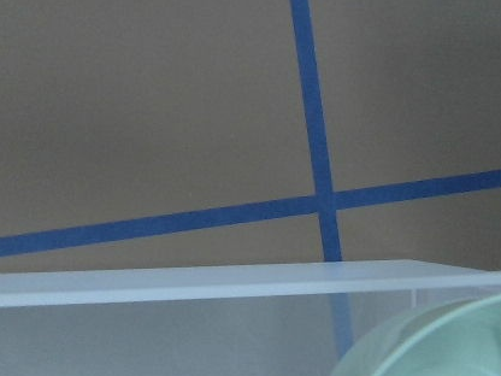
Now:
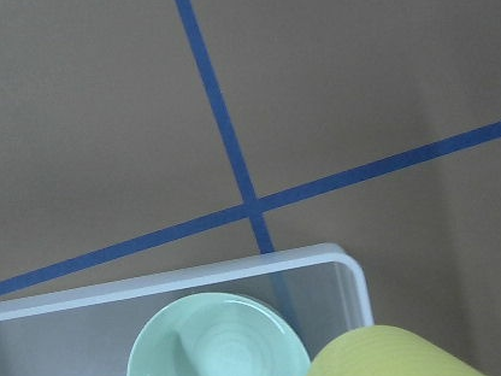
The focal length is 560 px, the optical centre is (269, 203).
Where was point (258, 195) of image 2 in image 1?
[335, 188]
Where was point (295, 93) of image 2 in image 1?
[402, 73]
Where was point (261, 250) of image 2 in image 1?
[326, 256]
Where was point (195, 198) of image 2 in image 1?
[254, 177]
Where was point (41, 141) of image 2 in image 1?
[49, 56]
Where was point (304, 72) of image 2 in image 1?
[416, 51]
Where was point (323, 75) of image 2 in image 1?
[437, 59]
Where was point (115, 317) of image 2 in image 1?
[110, 320]
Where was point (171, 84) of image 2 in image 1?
[252, 24]
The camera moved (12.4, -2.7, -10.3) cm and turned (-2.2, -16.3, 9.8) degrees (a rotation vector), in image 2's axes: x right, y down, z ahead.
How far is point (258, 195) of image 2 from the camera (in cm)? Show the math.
Same point in image 1: (335, 188)
Lens distortion: small
Corrected for the turn = (335, 188) rotated by (2.2, 16.3, -9.8) degrees = (501, 138)
Parallax in x = 501 - 258 = 243 px
Pixels from centre = 501 - 269 = 232 px
Depth = (focal length × move right - pixels from centre × move ahead) / parallax = (560 × 12.4 - 232 × (-10.3)) / 243 = (6944 - (-2389.6)) / 243 = 9333.6 / 243 = 38.4 cm
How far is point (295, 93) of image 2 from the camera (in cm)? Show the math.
Same point in image 1: (402, 73)
Lens distortion: small
Corrected for the turn = (402, 73) rotated by (2.2, 16.3, -9.8) degrees = (559, -4)
Parallax in x = 559 - 295 = 264 px
Pixels from centre = 559 - 269 = 290 px
Depth = (focal length × move right - pixels from centre × move ahead) / parallax = (560 × 12.4 - 290 × (-10.3)) / 264 = (6944 - (-2987)) / 264 = 9931 / 264 = 37.6 cm
